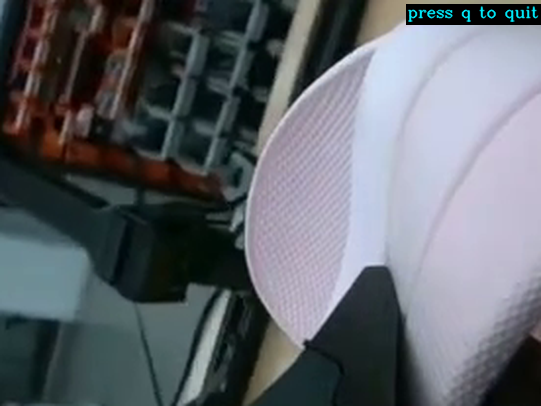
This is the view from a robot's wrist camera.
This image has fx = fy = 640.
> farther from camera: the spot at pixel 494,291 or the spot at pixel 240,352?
the spot at pixel 240,352
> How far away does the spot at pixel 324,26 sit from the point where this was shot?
59.0 cm
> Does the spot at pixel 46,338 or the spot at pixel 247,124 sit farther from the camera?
the spot at pixel 46,338
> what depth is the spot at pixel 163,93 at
219.0 cm
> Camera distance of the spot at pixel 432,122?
10.7 cm
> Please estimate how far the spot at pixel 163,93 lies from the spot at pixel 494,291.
219.0 cm
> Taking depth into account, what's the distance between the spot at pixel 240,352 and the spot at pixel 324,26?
32.3 cm
